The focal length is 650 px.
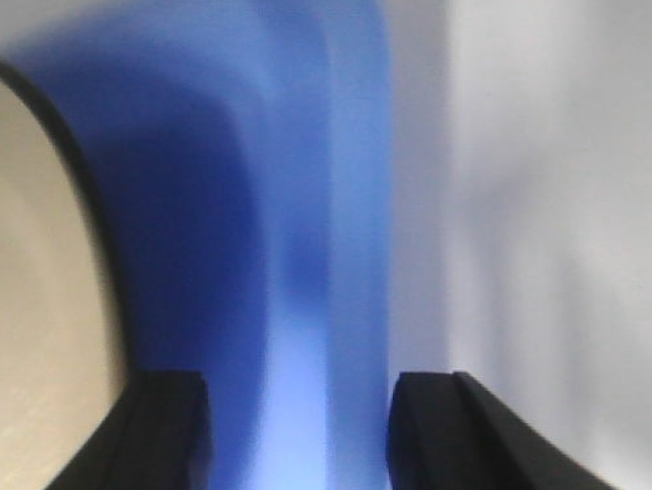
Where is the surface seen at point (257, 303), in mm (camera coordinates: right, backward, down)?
(-20, -184, 17)

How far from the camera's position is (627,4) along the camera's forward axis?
162 millimetres

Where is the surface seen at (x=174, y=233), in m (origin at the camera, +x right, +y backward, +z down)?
(-0.048, -0.202, -0.004)

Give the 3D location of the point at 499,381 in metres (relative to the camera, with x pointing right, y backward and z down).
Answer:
(0.043, -0.163, 0.034)

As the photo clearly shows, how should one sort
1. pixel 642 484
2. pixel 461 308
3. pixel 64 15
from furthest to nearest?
1. pixel 64 15
2. pixel 461 308
3. pixel 642 484

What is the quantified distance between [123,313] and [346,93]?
8.7 centimetres

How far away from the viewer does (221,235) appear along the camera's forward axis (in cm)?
19.2

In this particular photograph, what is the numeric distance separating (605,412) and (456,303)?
0.138 feet

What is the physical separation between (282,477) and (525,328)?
0.253 ft

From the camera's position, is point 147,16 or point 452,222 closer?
point 452,222

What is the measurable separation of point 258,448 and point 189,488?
0.097 metres

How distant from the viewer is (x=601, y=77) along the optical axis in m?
0.163

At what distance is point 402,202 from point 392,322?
0.107 feet

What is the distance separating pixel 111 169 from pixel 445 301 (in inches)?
4.71

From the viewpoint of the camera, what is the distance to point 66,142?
132 mm

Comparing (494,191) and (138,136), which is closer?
(494,191)

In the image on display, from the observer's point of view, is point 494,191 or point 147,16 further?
point 147,16

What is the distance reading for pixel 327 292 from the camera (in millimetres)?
177

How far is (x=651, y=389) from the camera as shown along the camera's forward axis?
5.81 inches

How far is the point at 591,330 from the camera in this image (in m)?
0.155

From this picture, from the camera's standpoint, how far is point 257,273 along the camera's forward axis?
18.5 cm

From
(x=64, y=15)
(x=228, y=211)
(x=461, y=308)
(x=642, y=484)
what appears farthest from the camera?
(x=64, y=15)

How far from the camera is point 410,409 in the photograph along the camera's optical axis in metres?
0.100
